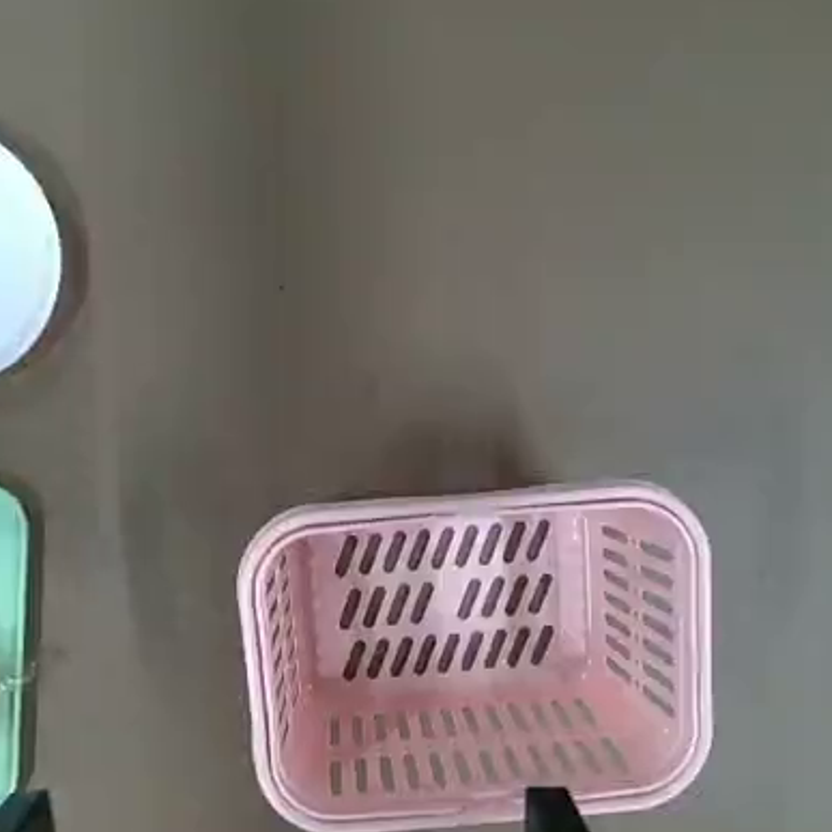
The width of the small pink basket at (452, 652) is 11 in.
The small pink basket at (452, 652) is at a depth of 25 in.
